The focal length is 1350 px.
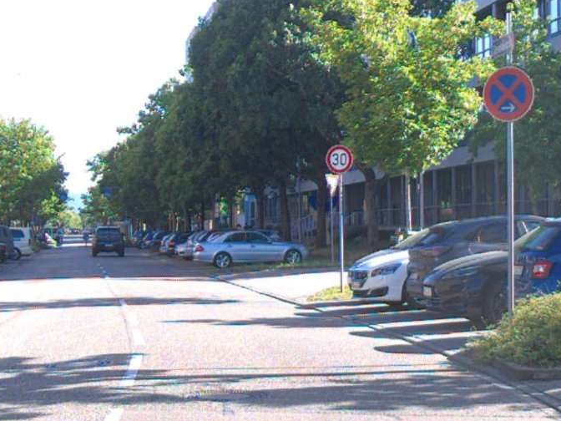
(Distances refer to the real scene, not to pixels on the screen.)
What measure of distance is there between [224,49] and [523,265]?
1434 inches

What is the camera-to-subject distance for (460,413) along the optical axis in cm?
1117

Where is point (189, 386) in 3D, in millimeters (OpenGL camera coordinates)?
(-853, -1584, -12771)

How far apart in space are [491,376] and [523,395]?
1458mm

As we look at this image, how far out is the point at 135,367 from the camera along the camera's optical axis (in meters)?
14.4

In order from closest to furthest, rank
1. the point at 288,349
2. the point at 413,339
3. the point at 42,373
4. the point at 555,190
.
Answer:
the point at 42,373
the point at 288,349
the point at 413,339
the point at 555,190

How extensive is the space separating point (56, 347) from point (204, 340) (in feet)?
6.39

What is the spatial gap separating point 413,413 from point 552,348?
3182mm

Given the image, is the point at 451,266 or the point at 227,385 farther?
the point at 451,266

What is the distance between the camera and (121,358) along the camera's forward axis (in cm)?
1537

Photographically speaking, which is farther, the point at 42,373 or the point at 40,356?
the point at 40,356

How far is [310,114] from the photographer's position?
4917cm

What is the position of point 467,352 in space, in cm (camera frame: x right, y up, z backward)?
(216, -157, -1551)

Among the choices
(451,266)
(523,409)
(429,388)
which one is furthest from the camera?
(451,266)

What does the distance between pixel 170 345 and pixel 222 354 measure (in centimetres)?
146

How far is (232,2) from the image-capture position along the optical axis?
2100 inches

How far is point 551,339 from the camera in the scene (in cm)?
1401

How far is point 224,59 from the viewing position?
4986 cm

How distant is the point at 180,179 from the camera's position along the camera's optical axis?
7584 cm

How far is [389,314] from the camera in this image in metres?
23.4

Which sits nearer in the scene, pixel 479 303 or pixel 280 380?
pixel 280 380

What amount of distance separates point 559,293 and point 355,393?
493 cm

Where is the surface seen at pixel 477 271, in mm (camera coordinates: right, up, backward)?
(2832, -825, -19278)
